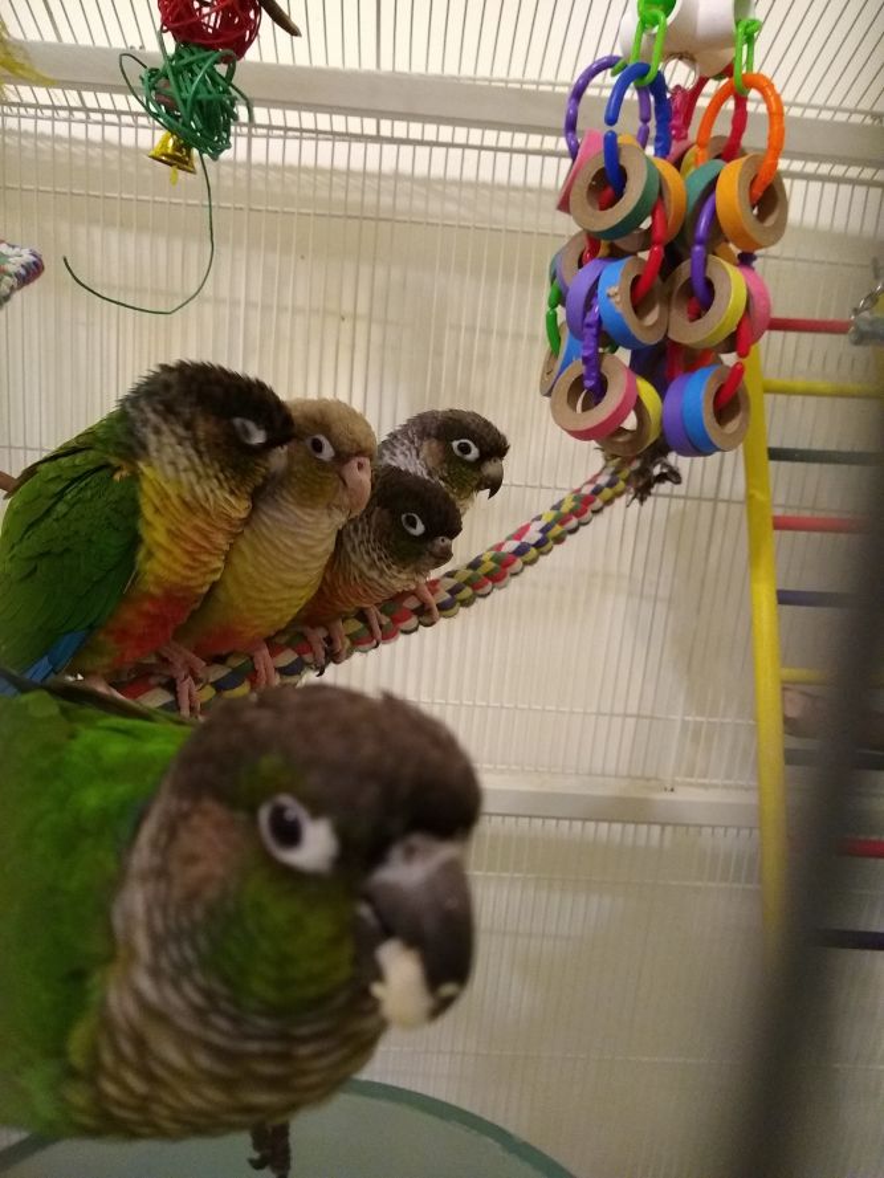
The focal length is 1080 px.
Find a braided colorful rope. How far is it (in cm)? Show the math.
Location: (410, 606)
Edges: (147, 705), (636, 463)
Span in the image = sqrt((636 - 147)**2 + (705 - 463)**2) = 546 px
True span ~ 36.1 cm
Distance from the camera = focal length * true span / span in the image = 1080 * 36.1 / 546 = 71.4 cm
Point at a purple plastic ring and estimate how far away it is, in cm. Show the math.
Location: (701, 252)
Edges: (704, 310), (711, 192)
Span in the image = sqrt((711 - 704)**2 + (310 - 192)**2) = 118 px
True span ~ 6.7 cm
Distance from the camera = focal length * true span / span in the image = 1080 * 6.7 / 118 = 61.3 cm
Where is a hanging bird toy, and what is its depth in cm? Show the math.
Location: (663, 255)
Edges: (639, 453), (695, 4)
Span in the image = sqrt((695 - 639)**2 + (453 - 4)**2) = 452 px
True span ~ 26.3 cm
Distance from the camera = focal length * true span / span in the image = 1080 * 26.3 / 452 = 62.8 cm
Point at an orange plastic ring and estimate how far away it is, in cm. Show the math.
Location: (772, 126)
Edges: (732, 78), (760, 199)
Span in the image = sqrt((760 - 732)**2 + (199 - 78)**2) = 124 px
True span ~ 6.8 cm
Distance from the camera = focal length * true span / span in the image = 1080 * 6.8 / 124 = 59.2 cm
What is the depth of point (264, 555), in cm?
64.4
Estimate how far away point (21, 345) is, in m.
0.80
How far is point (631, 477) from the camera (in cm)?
73.4
